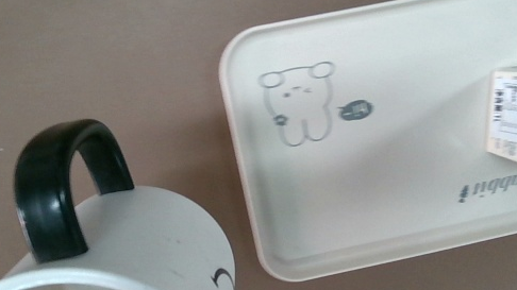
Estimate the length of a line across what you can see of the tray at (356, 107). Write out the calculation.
Real size ≈ 22.1 cm
Opposite edges: (401, 0), (449, 247)
Size in pixels = √((449 - 401)² + (247 - 0)²) = 252 px
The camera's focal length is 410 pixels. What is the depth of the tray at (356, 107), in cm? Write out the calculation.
Depth = focal length × real size / size in pixels = 410 × 22.1 / 252 = 36.0 cm
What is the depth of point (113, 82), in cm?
31.8
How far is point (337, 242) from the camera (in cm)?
37.6
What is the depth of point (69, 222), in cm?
11.5
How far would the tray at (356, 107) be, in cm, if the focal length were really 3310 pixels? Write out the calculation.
Depth = focal length × real size / size in pixels = 3310 × 22.1 / 252 = 290.3 cm
